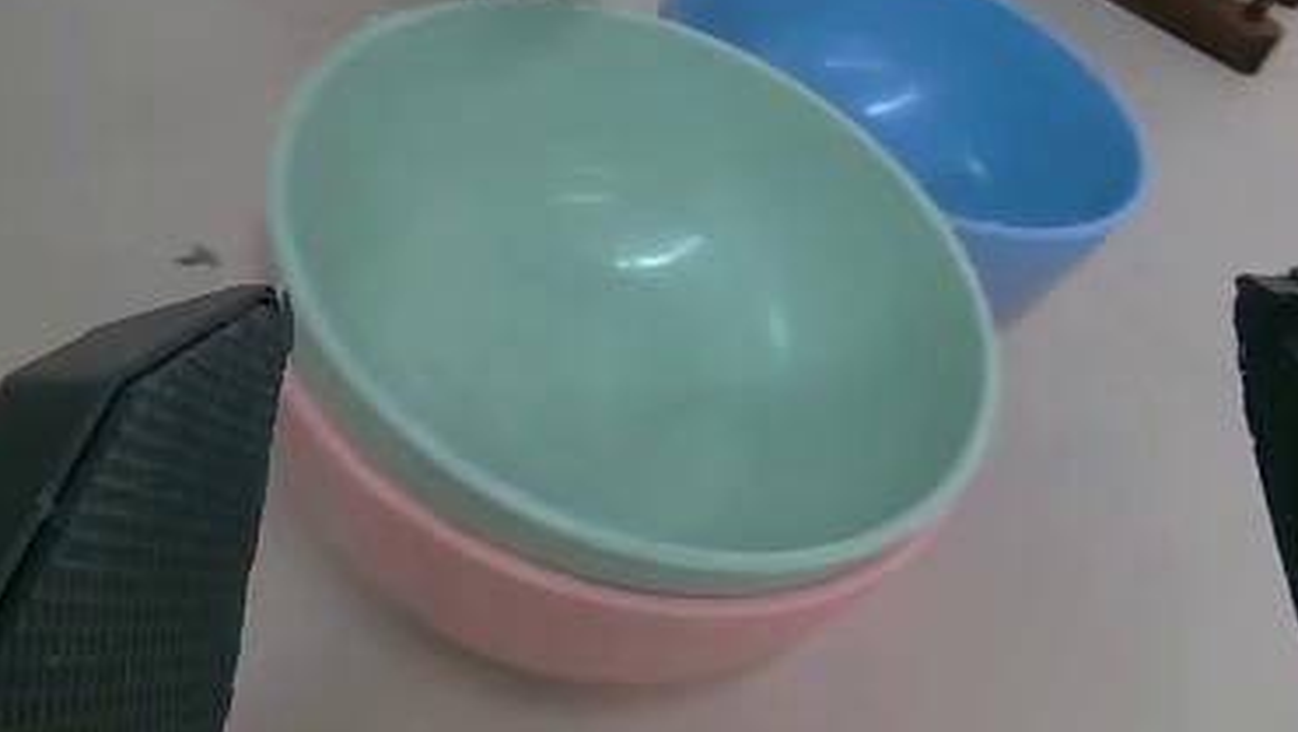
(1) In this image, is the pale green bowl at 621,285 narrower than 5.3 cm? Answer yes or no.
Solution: no
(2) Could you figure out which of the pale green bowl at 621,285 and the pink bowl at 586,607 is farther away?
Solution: the pale green bowl
